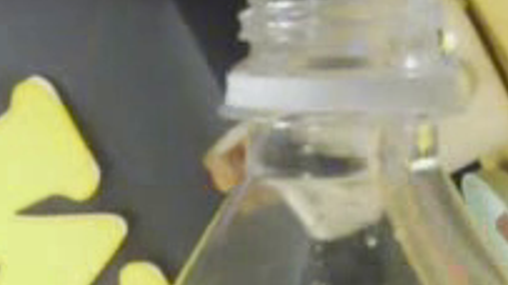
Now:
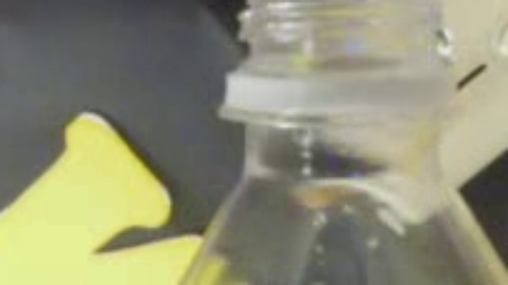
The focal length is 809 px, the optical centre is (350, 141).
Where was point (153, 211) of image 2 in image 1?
[82, 182]
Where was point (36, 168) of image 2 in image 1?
out of view
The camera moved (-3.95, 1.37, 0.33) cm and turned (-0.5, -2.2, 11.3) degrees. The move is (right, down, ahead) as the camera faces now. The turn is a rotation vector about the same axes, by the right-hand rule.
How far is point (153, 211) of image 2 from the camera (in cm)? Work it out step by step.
Match in image 1: (82, 182)
Lens distortion: too large to triangulate
Estimated depth: about 85.1 cm
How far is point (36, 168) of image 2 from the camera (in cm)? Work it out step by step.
Match in image 1: out of view, so can't triangulate
Estimated depth: about 83.8 cm
